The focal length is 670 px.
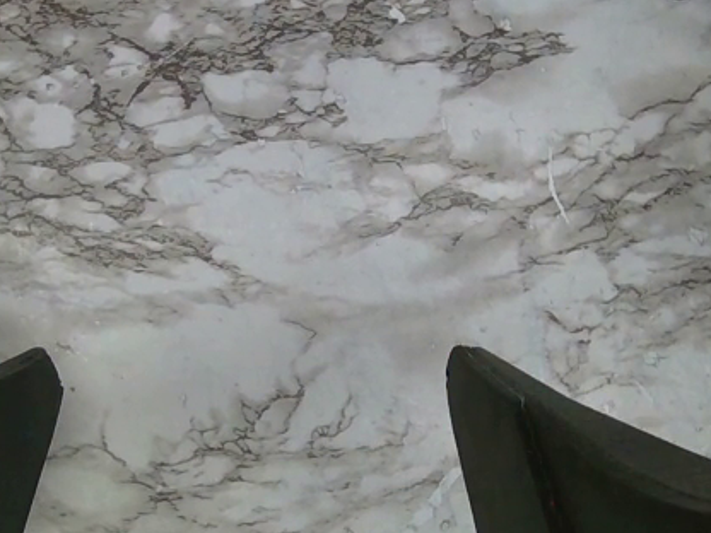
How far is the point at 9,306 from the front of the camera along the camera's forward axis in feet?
0.94

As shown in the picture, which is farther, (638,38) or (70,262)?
(638,38)

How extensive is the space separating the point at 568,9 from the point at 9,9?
27.0 cm

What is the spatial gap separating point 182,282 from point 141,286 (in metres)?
0.02

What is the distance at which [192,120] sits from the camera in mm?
306

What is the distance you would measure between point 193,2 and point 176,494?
0.23 m

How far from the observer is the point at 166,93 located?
11.96 inches

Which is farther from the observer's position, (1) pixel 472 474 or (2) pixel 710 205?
(2) pixel 710 205

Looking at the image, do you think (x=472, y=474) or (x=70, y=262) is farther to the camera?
(x=70, y=262)

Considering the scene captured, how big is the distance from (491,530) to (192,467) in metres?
0.21

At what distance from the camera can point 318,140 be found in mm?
320

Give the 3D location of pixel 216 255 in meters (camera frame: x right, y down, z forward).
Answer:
(-0.065, -0.005, 0.308)

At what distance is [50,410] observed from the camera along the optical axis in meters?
0.14

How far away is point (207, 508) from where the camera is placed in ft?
1.00

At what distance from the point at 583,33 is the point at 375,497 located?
25.4 centimetres

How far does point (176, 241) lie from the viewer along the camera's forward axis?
0.30m

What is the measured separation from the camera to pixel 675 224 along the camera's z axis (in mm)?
363

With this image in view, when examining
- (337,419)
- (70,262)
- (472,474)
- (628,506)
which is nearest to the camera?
(628,506)

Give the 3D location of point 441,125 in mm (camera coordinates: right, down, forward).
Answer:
(41, -69, 334)

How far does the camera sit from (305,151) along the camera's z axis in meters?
0.32

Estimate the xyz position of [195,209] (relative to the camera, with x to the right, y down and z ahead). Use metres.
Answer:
(-0.075, -0.027, 0.306)

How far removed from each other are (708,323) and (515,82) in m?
0.16

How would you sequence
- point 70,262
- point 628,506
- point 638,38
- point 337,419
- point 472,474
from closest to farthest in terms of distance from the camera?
point 628,506, point 472,474, point 70,262, point 337,419, point 638,38
